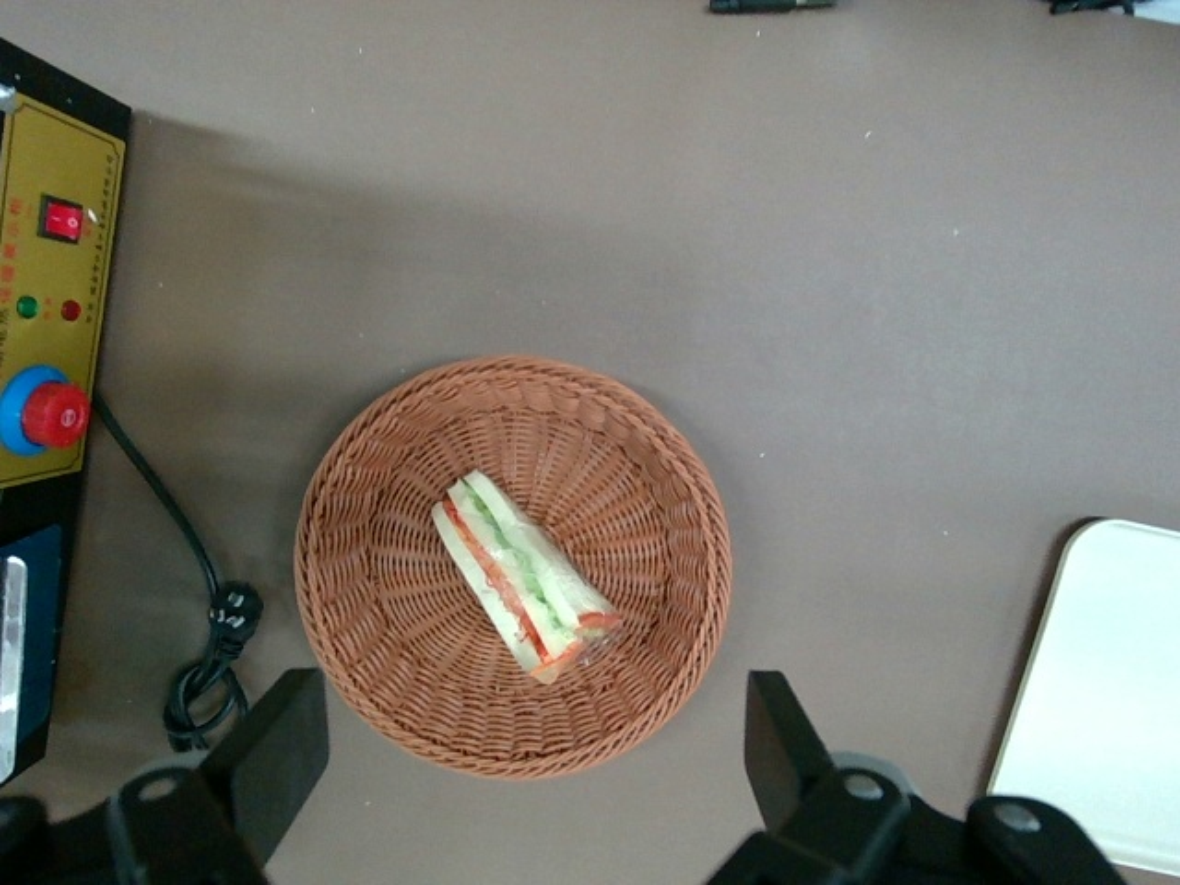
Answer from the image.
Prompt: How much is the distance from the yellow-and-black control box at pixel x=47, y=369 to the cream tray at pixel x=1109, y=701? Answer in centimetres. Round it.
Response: about 79cm

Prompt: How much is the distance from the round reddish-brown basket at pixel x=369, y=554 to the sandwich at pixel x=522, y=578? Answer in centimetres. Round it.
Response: about 15cm

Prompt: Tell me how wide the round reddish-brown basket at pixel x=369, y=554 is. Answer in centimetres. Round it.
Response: about 29cm

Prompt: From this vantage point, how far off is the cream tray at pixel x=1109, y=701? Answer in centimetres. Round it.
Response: about 55cm

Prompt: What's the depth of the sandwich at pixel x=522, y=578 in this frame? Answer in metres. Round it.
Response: about 0.43m

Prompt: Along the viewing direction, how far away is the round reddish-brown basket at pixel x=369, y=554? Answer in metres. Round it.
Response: about 0.52m

